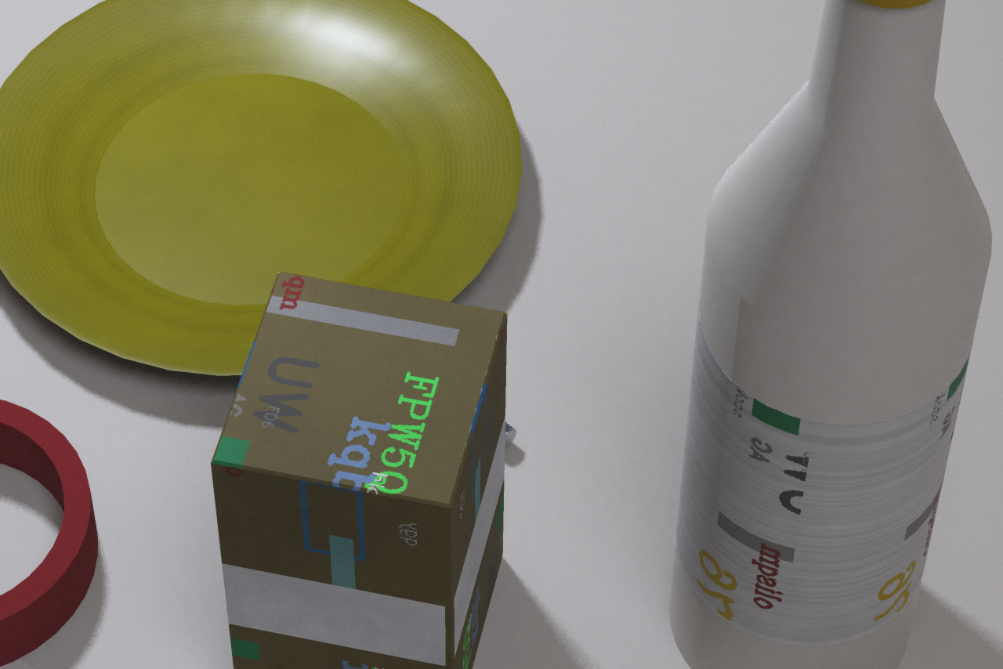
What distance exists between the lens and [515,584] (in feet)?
3.103

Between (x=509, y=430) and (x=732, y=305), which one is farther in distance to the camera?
(x=509, y=430)

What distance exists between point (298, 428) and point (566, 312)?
20.6cm

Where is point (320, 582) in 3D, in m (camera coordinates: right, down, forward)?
(-0.052, 0.071, 0.855)

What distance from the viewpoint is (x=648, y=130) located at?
1068 mm

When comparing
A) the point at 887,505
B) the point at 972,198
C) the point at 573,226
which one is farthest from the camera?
the point at 573,226

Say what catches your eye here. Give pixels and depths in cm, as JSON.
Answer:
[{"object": "plate", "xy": [245, 167], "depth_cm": 105.0}]

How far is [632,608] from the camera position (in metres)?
0.941

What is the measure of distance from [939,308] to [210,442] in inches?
11.69

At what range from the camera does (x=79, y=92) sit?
1062mm

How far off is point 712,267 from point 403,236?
25.3 cm

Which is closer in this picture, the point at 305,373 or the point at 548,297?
the point at 305,373

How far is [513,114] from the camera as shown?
3.439ft

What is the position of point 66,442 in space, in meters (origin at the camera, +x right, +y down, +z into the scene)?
(-0.138, 0.034, 0.948)

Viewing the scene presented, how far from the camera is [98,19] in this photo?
107.7 centimetres

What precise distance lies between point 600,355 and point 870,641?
160 mm

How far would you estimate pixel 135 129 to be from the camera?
41.76 inches

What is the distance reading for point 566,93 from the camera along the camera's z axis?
1079 millimetres
